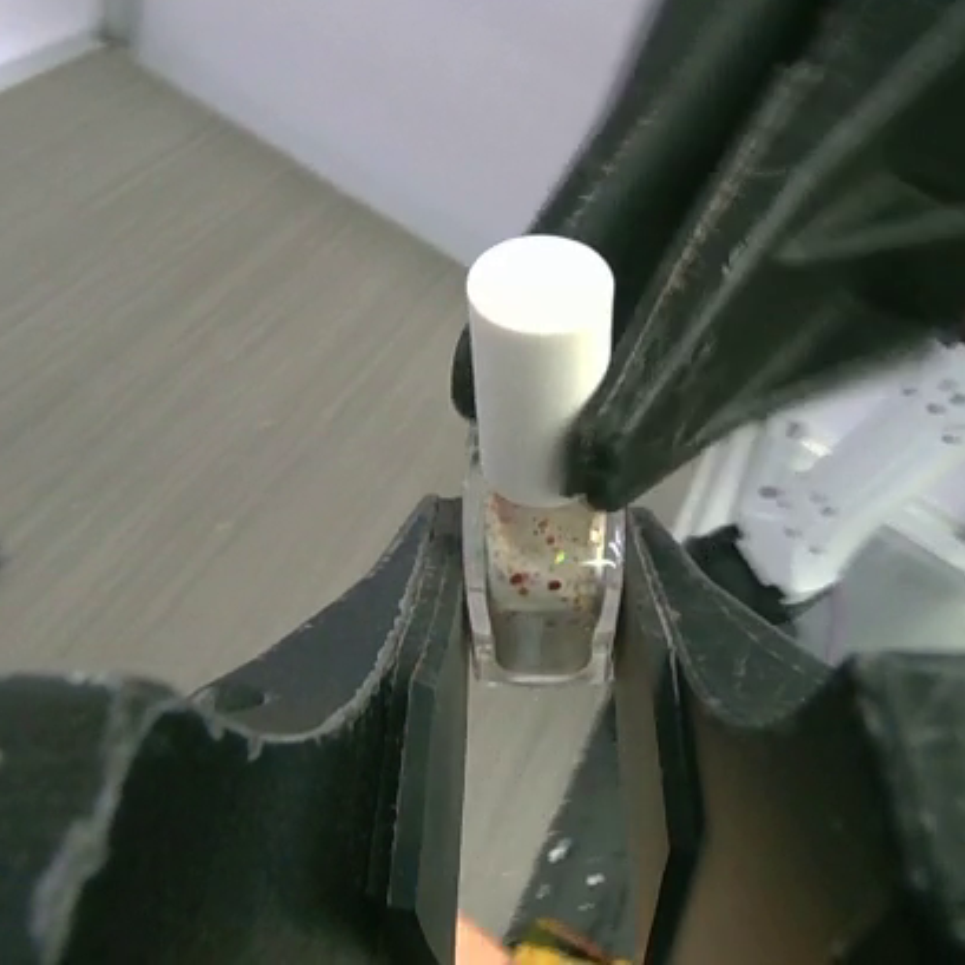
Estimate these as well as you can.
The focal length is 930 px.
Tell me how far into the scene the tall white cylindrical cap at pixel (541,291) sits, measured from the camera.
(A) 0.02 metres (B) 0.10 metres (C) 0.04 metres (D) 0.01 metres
B
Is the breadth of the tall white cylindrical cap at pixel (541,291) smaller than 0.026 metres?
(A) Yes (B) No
A
